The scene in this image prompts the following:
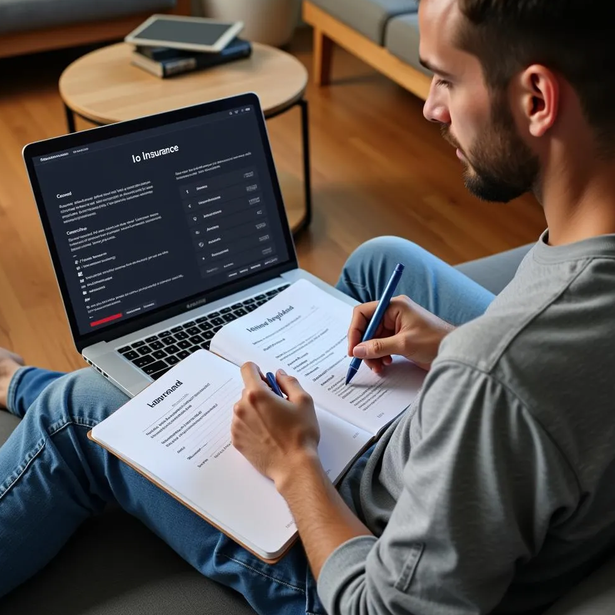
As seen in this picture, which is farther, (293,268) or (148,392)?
(293,268)

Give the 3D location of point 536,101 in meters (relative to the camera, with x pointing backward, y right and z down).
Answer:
(-0.75, 0.22, -0.20)

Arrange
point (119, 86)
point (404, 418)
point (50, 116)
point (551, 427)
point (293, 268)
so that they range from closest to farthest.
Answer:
point (551, 427) → point (404, 418) → point (293, 268) → point (119, 86) → point (50, 116)

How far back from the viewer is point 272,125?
3248 millimetres

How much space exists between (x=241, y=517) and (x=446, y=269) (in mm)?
645

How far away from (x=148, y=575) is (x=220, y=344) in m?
0.34

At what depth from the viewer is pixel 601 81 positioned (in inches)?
28.4

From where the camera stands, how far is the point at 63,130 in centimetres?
317

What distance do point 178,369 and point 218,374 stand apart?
0.19 feet

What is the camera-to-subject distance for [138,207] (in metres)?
1.24

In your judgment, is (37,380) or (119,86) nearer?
(37,380)

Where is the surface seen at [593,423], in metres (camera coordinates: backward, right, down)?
(-0.68, 0.25, 0.10)

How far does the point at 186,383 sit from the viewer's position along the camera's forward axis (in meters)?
1.07

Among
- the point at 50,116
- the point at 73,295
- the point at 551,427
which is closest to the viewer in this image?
the point at 551,427

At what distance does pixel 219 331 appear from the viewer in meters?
1.19

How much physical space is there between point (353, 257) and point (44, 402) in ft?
2.05

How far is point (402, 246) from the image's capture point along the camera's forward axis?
1398 mm

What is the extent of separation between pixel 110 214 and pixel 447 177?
1.98m

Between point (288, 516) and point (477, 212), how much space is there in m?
2.04

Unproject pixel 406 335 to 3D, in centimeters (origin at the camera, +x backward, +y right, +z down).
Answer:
(-110, 14, 4)

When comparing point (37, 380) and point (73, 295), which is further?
point (37, 380)

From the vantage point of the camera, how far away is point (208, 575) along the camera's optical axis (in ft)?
3.33

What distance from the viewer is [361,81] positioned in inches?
147
